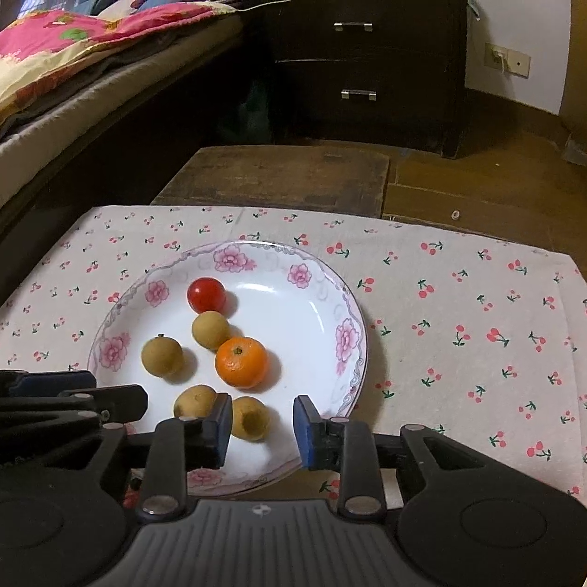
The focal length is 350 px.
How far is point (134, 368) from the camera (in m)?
0.241
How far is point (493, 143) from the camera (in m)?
0.819
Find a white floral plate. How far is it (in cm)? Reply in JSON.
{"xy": [289, 302], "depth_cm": 25.1}
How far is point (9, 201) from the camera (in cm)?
32.6
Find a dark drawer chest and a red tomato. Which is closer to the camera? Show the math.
Dark drawer chest: at (362, 70), depth ≈ 68.2 cm
Red tomato: at (207, 294), depth ≈ 24.7 cm
Compare the depths: 24.7 < 68.2
Answer: red tomato
